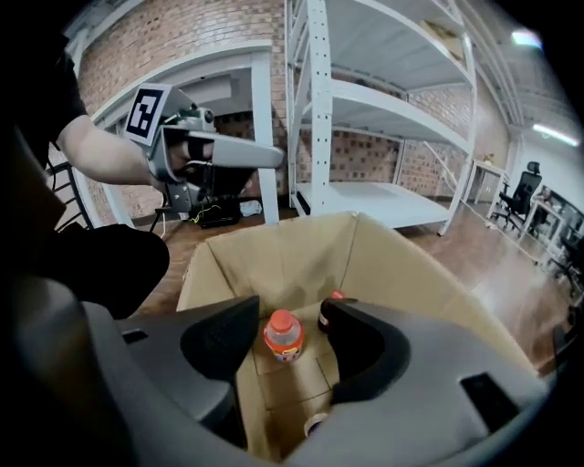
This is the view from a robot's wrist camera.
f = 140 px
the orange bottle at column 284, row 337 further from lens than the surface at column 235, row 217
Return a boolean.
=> False
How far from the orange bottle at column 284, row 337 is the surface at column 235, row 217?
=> About 82.0 cm, straight-line.
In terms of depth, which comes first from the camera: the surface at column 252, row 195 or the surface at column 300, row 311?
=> The surface at column 300, row 311, it seems.
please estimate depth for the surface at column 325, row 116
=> It's roughly 28.4 cm from the lens.
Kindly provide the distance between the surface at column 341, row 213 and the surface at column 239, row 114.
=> It comes to 97.4 cm.
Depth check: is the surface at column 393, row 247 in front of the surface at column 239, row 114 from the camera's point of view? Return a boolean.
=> True
